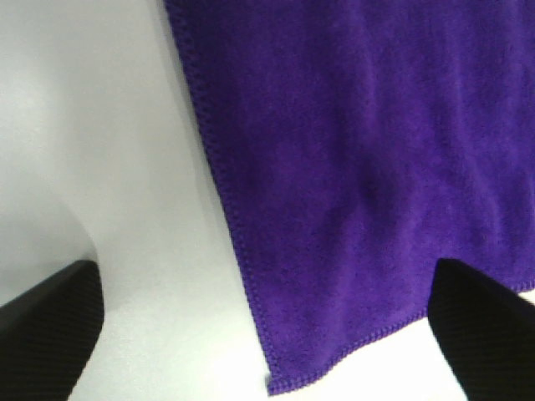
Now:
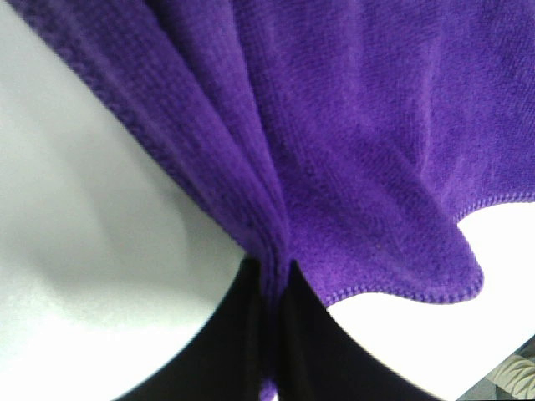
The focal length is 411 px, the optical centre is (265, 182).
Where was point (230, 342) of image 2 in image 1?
on the gripper
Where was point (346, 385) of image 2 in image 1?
on the gripper
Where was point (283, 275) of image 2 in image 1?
on the gripper
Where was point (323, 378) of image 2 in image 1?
on the gripper
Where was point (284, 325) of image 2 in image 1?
on the gripper
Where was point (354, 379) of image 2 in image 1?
on the gripper
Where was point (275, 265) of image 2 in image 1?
on the gripper
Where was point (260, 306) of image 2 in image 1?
on the gripper
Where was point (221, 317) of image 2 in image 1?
on the gripper
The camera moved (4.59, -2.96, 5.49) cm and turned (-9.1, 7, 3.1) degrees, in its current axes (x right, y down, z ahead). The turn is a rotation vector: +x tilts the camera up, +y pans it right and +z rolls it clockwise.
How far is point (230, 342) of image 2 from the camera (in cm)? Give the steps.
In image 1: it moves with the camera, so can't triangulate
Depth by eye ≈ 7.6 cm
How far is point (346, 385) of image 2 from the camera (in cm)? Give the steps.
In image 1: it moves with the camera, so can't triangulate
Depth by eye ≈ 6.2 cm
